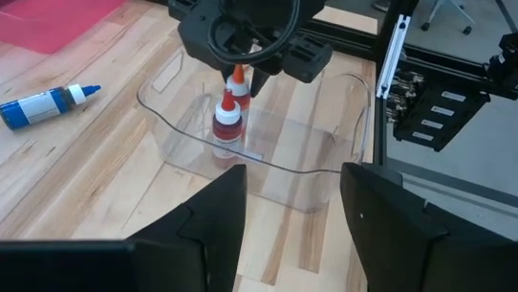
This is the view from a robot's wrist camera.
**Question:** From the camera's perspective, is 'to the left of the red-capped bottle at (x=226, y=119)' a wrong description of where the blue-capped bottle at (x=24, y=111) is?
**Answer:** No.

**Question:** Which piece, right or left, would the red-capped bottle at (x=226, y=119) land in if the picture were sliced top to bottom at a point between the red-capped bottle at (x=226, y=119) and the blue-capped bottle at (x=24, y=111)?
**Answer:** Right.

